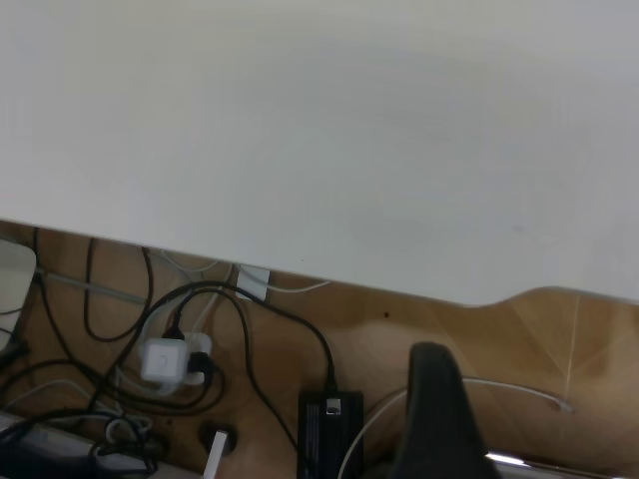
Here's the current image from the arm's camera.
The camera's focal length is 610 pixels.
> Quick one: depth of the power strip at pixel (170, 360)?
1.13m
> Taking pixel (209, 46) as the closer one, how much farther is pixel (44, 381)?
0.79m
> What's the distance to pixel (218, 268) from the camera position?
1.25m
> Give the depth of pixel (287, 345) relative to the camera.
1.22m
